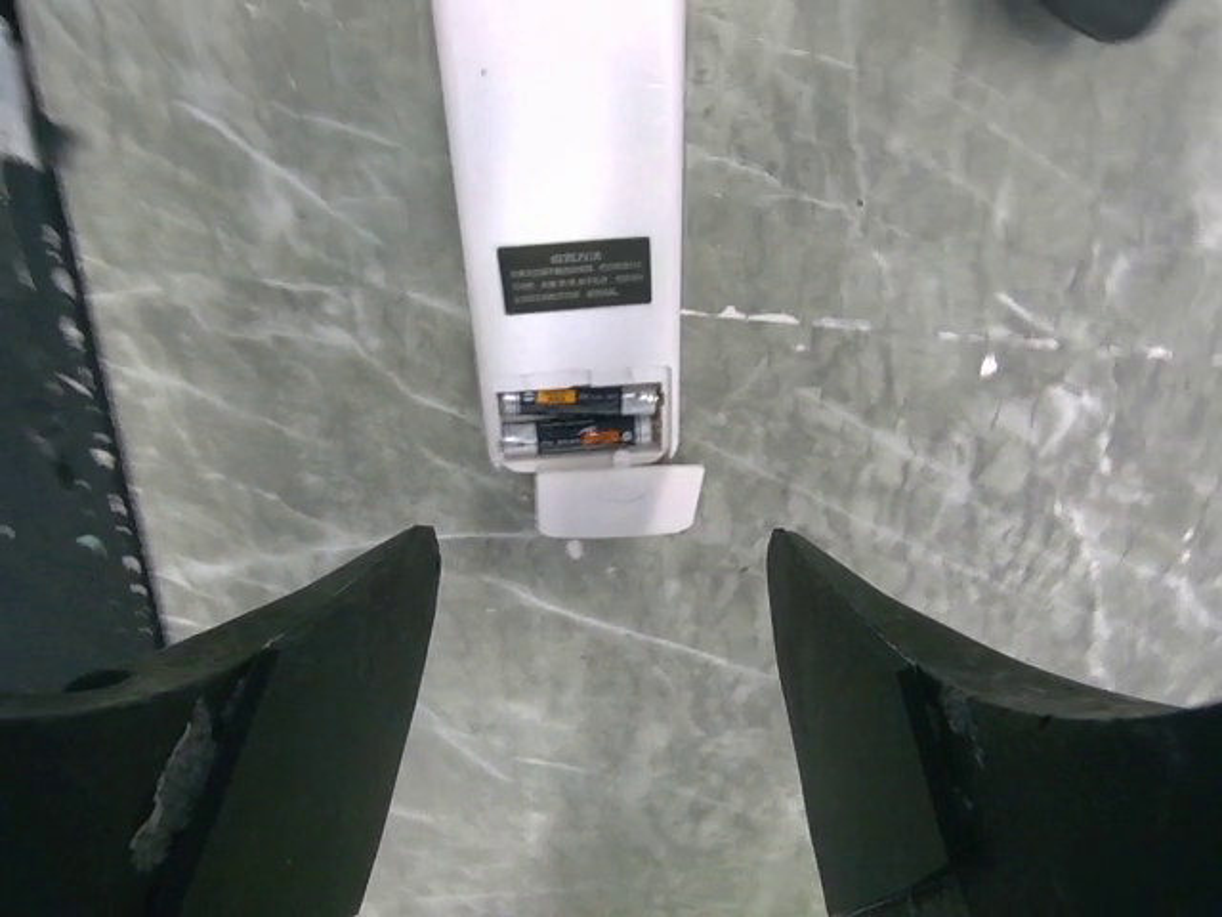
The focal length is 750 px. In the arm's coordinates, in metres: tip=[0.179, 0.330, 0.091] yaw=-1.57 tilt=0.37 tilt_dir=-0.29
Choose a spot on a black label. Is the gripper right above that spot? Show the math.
Black label: pixel (575, 276)
Spot straight below the gripper: (581, 401)
Gap right in the image ≈ -0.001 m
Gap up in the image ≈ 0.036 m
Image right, in the arm's axes = (cos(yaw), sin(yaw)) = (cos(-1.57), sin(-1.57)) = (0.001, -1.000)
Image up, in the arm's axes = (-sin(yaw), cos(yaw)) = (1.000, 0.001)
Move = gap right · image right + gap up · image up = -0.001 · (0.001, -1.000) + 0.036 · (1.000, 0.001) = (0.036, 0.001) m
Goal = tip + move = (0.179, 0.330) + (0.036, 0.001) = (0.215, 0.331) m
Distance to move = √(0.036² + 0.001²) = 0.036 m
Lined up (within 0.02 m)? 0.036 ≥ 0.02, so no
